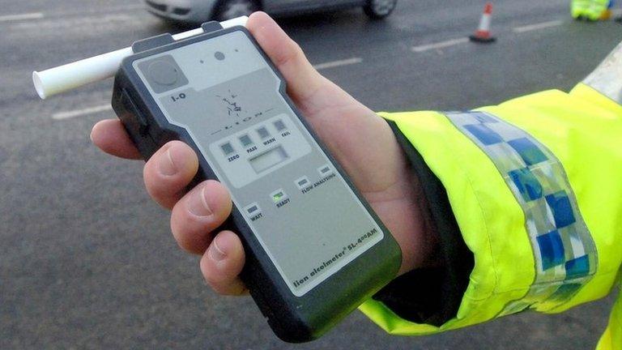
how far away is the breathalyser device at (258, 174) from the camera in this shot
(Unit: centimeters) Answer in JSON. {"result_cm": 48.1}
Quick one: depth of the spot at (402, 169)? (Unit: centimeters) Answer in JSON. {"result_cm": 54.6}
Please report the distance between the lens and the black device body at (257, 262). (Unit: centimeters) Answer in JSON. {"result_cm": 45.0}
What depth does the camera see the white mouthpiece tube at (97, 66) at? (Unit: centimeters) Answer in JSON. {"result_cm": 45.9}
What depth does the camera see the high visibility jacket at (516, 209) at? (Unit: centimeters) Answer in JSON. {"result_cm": 47.8}
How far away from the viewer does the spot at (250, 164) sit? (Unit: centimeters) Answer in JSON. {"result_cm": 48.1}
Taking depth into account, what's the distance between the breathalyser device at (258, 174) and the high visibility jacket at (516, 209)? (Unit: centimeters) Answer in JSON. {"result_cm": 13.0}
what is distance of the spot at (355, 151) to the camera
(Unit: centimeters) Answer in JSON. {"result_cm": 54.1}
